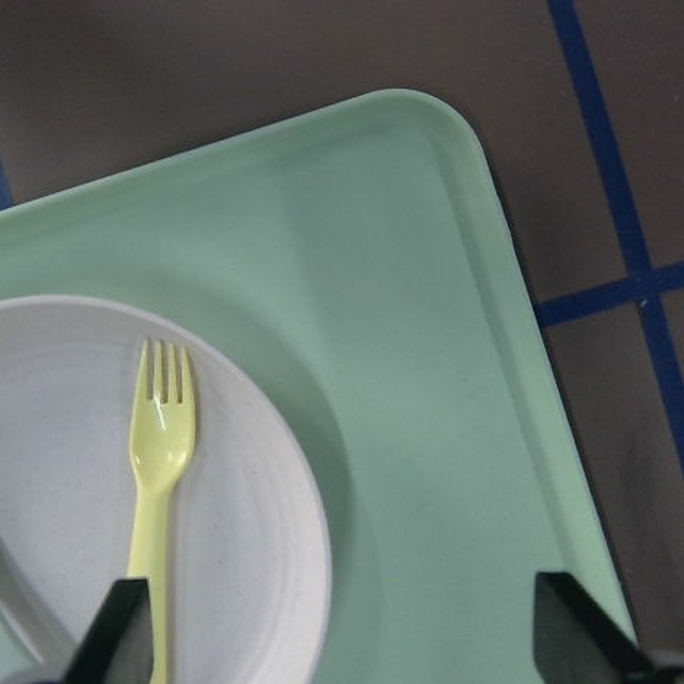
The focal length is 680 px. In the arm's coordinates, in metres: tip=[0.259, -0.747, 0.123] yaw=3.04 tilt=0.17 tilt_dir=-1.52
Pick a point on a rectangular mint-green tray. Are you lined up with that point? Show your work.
Rectangular mint-green tray: pixel (332, 243)
Going straight down, the gripper lands at: (330, 528)
Gap right in the image ~ 0.004 m
Gap up in the image ~ 0.107 m
Image right, in the arm's axes = (cos(yaw), sin(yaw)) = (cos(3.04), sin(3.04)) = (-0.995, 0.101)
Image up, in the arm's axes = (-sin(yaw), cos(yaw)) = (-0.101, -0.995)
Move = gap right * image right + gap up * image up = 0.004 * (-0.995, 0.101) + 0.107 * (-0.101, -0.995) = (-0.015, -0.106) m
Goal = tip + move = (0.259, -0.747) + (-0.015, -0.106) = (0.244, -0.853) m
Length of the move = sqrt((-0.015)**2 + (-0.106)**2) = 0.107 m
Lined up (within 0.02 m)? 0.107 >= 0.02, so no
